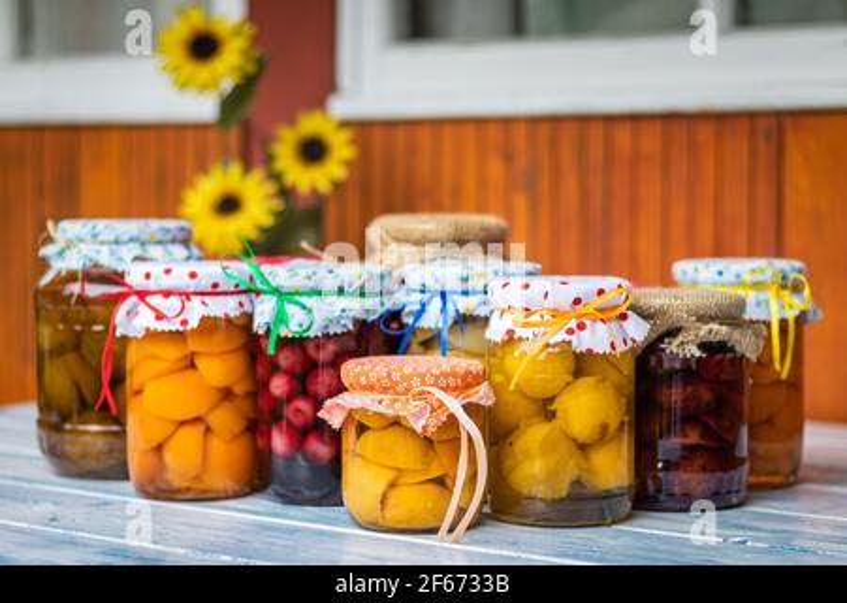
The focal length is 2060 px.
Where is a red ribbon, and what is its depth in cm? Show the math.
Pixel: (159, 315)
Edges: (95, 404), (251, 291)
Apparent size = √((251 − 95)² + (404 − 291)²) = 193 px
Physical size ≈ 14.9 cm
Distance = focal length × physical size ÷ apparent size = 2060 × 14.9 ÷ 193 = 159.0 cm
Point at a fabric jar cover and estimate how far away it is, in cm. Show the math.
Pixel: (565, 309)
Edges: (490, 302), (648, 325)
Apparent size = √((648 − 490)² + (325 − 302)²) = 160 px
Physical size ≈ 11.1 cm
Distance = focal length × physical size ÷ apparent size = 2060 × 11.1 ÷ 160 = 142.9 cm
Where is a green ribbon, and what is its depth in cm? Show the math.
Pixel: (281, 298)
Edges: (221, 266), (377, 296)
Apparent size = √((377 − 221)² + (296 − 266)²) = 159 px
Physical size ≈ 11.6 cm
Distance = focal length × physical size ÷ apparent size = 2060 × 11.6 ÷ 159 = 150.3 cm
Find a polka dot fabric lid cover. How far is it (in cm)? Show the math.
Pixel: (403, 385)
Edges: (324, 402), (486, 381)
Apparent size = √((486 − 324)² + (402 − 381)²) = 163 px
Physical size ≈ 11.2 cm
Distance = focal length × physical size ÷ apparent size = 2060 × 11.2 ÷ 163 = 141.5 cm
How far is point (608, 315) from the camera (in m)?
1.435
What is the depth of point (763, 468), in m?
1.616
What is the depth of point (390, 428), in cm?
141.5
